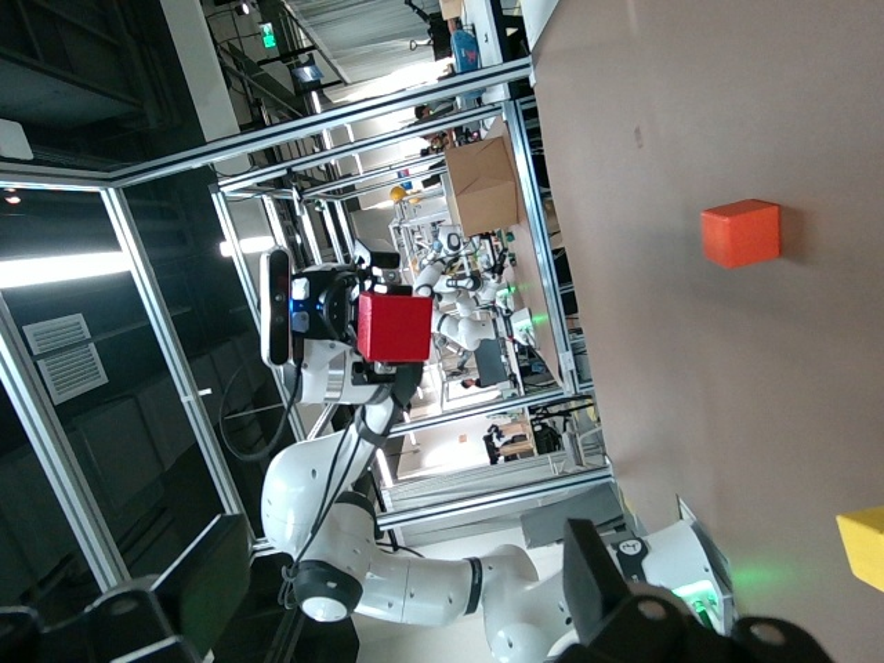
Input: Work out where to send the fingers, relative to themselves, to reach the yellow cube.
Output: The move is 32.1 cm to the right, 11.0 cm down and 21.5 cm forward.
